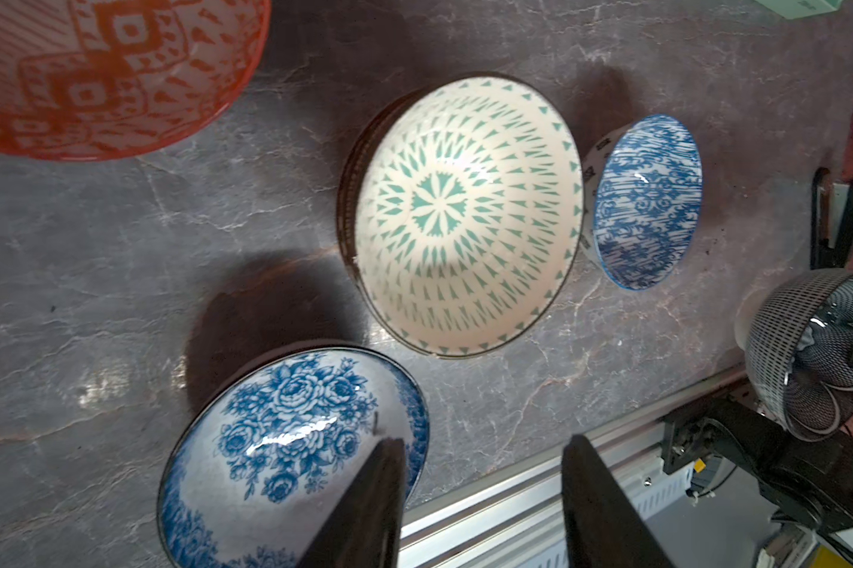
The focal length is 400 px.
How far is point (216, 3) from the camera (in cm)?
16.8
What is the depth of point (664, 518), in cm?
49.0
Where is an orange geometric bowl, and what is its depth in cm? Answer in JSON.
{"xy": [81, 9], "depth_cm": 15.8}
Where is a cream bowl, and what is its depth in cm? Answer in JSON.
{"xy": [466, 216], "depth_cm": 22.5}
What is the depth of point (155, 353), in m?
0.196
